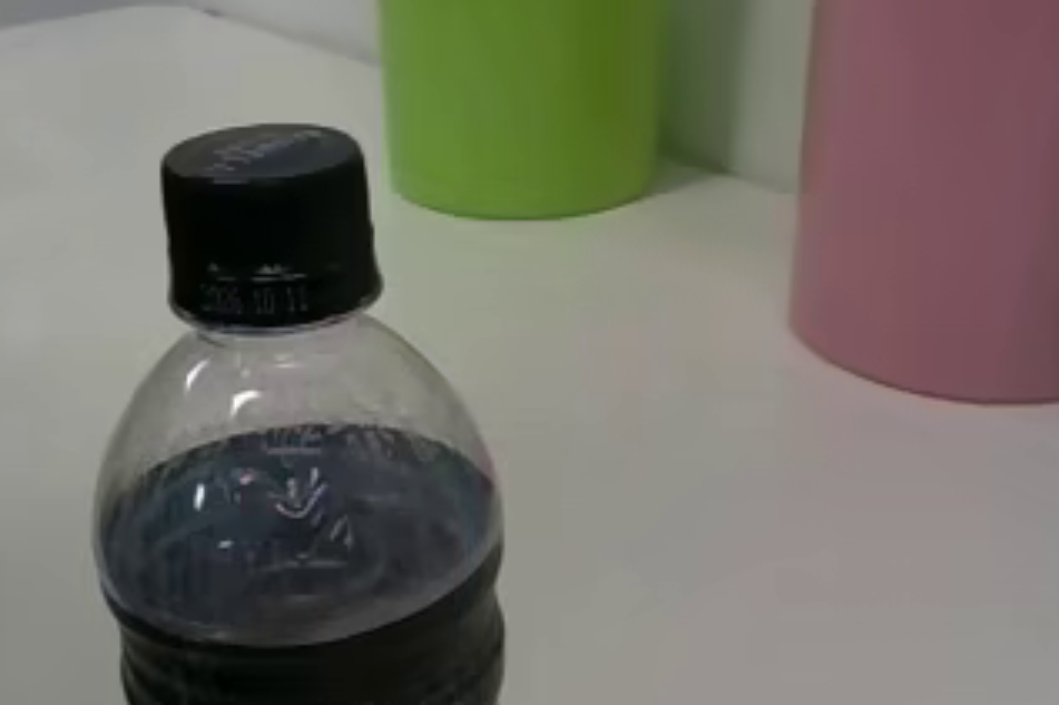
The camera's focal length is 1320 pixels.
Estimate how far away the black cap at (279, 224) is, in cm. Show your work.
Physical span: about 3.0 cm
Opposite edges: (167, 239), (369, 213)
Apparent span = sqrt((369 - 167)^2 + (239 - 213)^2) = 204 px
Distance = focal length * physical span / apparent span = 1320 * 3.0 / 204 = 19.4 cm
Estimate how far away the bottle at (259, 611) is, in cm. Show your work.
Physical span: about 6.1 cm
Opposite edges: (117, 615), (494, 606)
Apparent span = sqrt((494 - 117)^2 + (615 - 606)^2) = 377 px
Distance = focal length * physical span / apparent span = 1320 * 6.1 / 377 = 21.4 cm
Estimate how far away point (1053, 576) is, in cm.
41.3
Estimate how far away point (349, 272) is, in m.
0.194
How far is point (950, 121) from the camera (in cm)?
46.0
